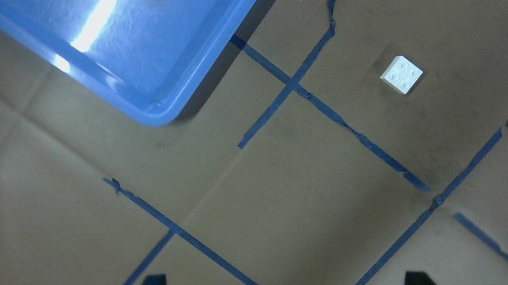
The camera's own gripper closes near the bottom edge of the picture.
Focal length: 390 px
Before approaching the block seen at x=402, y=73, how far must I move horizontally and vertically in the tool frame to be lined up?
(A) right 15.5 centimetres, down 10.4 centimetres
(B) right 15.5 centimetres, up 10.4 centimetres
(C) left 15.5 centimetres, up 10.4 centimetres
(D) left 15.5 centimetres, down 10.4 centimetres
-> B
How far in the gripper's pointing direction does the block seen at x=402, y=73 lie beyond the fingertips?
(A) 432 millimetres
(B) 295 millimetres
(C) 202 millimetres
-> B
